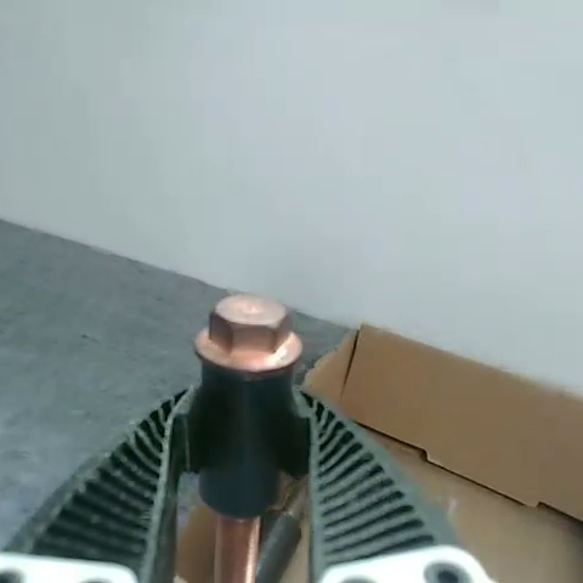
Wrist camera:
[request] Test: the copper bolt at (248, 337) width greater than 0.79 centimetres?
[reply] Yep.
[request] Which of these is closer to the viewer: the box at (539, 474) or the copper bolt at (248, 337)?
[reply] The copper bolt.
